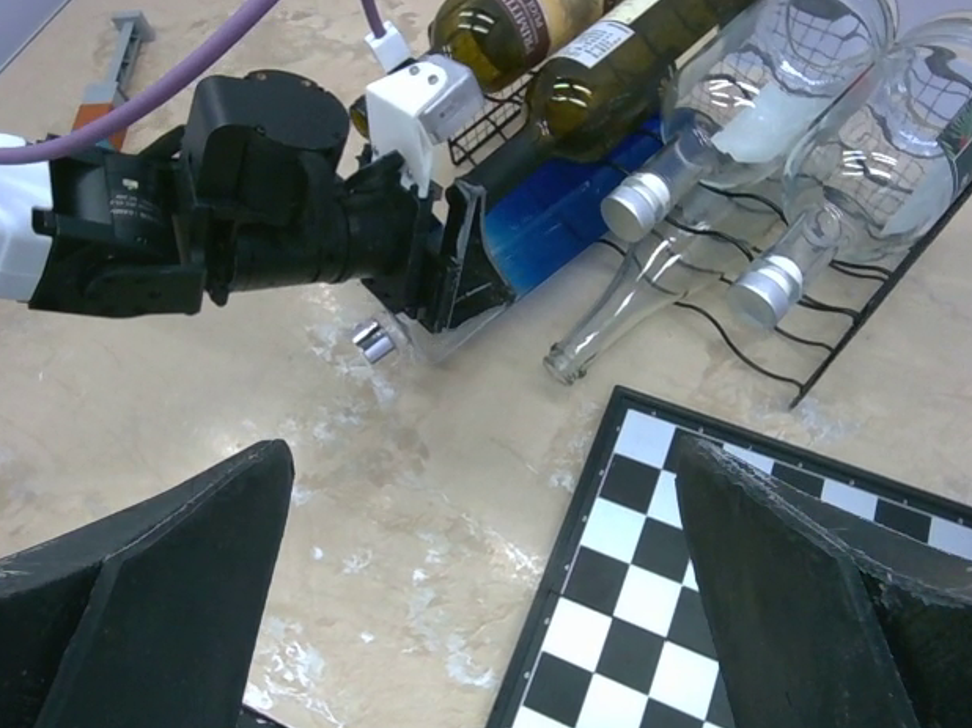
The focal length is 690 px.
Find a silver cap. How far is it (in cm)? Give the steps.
Location: (766, 290)
Edges: (745, 316), (791, 263)
Span in pixels = sqrt((791 - 745)**2 + (316 - 263)**2) = 70 px
Physical span ~ 3.9 cm
Distance = focal length * physical span / span in pixels = 690 * 3.9 / 70 = 38.4 cm
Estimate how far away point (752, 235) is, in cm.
51.6
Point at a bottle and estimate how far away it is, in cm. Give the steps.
Location: (892, 153)
Edges: (821, 118), (935, 222)
Span in pixels = sqrt((935 - 821)**2 + (222 - 118)**2) = 154 px
Physical span ~ 9.3 cm
Distance = focal length * physical span / span in pixels = 690 * 9.3 / 154 = 41.7 cm
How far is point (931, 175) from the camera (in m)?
0.38
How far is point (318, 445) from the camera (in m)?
0.53
